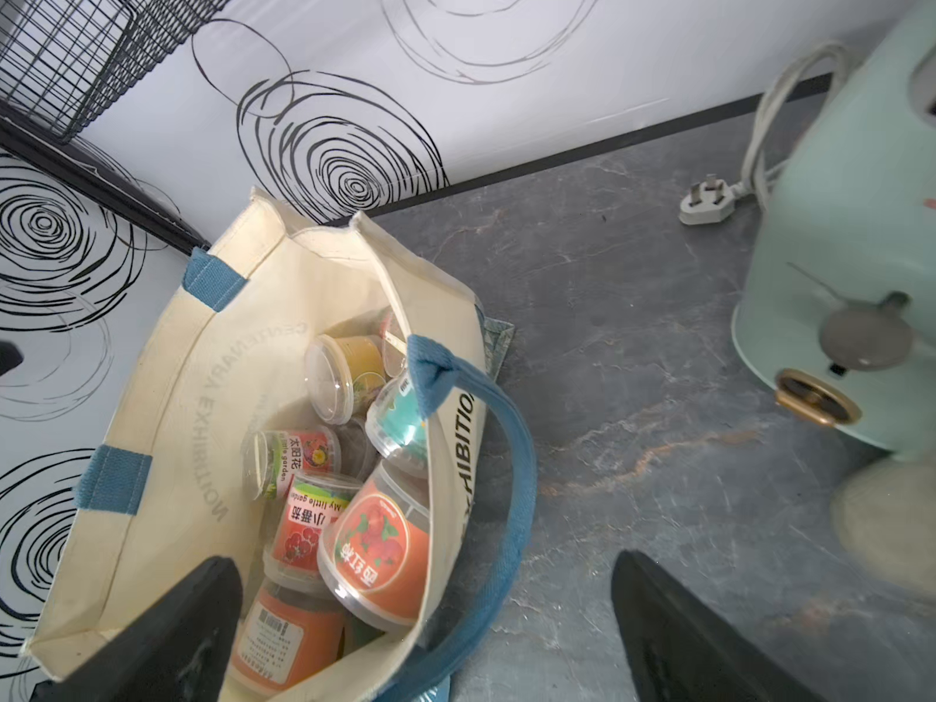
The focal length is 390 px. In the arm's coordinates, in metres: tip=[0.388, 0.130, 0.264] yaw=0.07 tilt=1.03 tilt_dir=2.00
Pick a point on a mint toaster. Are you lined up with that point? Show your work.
Mint toaster: pixel (871, 243)
Where the gripper would land if lowered vertically: (601, 568)
Offset right in the picture ≈ 0.139 m
Offset up in the picture ≈ 0.103 m
Picture right, in the arm's axes = (cos(yaw), sin(yaw)) = (cos(0.07), sin(0.07)) = (0.998, 0.070)
Picture up, in the arm's axes = (-sin(yaw), cos(yaw)) = (-0.070, 0.998)
Move = offset right × picture right + offset up × picture up = 0.139 × (0.998, 0.070) + 0.103 × (-0.070, 0.998) = (0.132, 0.113) m
New position = tip + move = (0.388, 0.130) + (0.132, 0.113) = (0.520, 0.243) m
Distance to move = √(0.132² + 0.113²) = 0.174 m
Lined up (within 0.02 m)? 0.174 ≥ 0.02, so no
